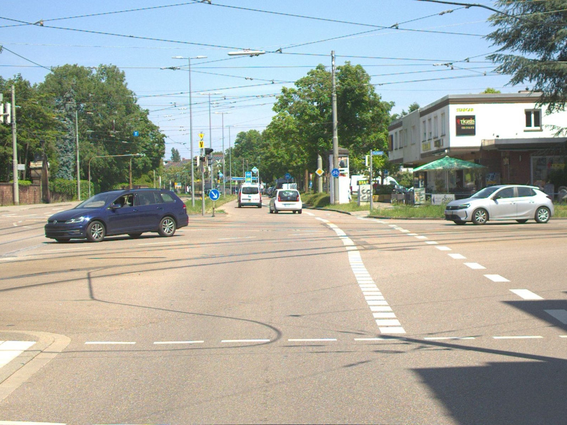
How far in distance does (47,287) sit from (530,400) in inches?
441

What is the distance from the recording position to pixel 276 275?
20514 millimetres

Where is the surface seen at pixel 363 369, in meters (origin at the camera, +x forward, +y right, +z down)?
(10.24, 0.68, 1.32)

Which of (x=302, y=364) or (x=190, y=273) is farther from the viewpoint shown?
(x=190, y=273)

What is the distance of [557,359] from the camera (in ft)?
35.3

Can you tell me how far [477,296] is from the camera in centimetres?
1626

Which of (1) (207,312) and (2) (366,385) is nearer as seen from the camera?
(2) (366,385)

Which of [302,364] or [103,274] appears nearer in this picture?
[302,364]

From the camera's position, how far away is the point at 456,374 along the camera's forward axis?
987 cm

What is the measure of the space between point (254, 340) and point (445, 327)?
7.42 feet

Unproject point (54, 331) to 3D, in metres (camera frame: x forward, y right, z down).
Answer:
(12.89, -2.43, 1.26)

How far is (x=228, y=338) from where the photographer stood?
12.2 metres

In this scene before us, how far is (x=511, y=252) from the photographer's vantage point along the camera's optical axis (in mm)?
25748

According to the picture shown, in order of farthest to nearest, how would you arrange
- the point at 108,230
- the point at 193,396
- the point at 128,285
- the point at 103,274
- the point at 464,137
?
the point at 464,137
the point at 108,230
the point at 103,274
the point at 128,285
the point at 193,396

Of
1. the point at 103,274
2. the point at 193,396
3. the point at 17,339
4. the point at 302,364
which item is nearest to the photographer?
the point at 193,396

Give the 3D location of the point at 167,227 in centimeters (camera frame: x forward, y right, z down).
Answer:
(3608, -344, 44)

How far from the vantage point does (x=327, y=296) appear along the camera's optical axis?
54.6ft

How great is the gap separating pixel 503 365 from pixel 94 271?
41.0 feet

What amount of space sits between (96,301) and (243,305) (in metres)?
1.99

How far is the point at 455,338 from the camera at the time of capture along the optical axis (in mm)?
12063

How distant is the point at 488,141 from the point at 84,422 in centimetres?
7018

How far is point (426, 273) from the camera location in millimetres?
20533

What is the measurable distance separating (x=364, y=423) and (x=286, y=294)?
352 inches
